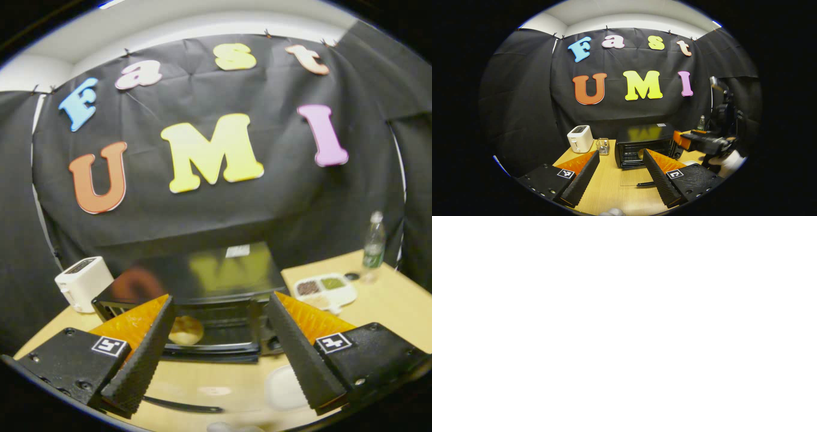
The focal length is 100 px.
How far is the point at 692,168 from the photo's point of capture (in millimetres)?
61

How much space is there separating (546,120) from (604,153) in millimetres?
573

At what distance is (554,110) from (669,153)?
3.141 feet

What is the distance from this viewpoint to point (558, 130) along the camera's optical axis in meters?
0.733

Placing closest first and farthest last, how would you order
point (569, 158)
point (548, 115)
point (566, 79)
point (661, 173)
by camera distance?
point (661, 173), point (569, 158), point (548, 115), point (566, 79)

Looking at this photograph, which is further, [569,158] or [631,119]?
[631,119]

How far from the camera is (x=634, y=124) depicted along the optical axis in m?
0.799

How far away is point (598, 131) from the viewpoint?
796 mm

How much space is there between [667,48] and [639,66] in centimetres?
42.3

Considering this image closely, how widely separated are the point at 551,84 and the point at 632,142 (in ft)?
2.876

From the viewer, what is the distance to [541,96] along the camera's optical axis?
570 millimetres

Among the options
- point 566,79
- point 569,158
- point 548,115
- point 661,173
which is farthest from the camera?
point 566,79

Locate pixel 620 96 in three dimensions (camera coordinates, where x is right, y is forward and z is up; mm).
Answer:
(-25, 779, 121)

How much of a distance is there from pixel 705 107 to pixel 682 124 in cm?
39.3

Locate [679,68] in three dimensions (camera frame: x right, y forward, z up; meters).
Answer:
(0.553, 0.746, 0.471)

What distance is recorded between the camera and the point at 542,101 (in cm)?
57.7

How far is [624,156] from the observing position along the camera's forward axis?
44.7cm

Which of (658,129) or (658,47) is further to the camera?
(658,47)

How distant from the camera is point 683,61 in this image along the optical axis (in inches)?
28.93

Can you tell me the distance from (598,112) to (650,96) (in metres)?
0.466

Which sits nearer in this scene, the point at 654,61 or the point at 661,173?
the point at 661,173

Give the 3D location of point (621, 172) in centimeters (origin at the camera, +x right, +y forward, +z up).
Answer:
(-1.0, 38.1, -35.2)

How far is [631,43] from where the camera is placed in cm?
71.5
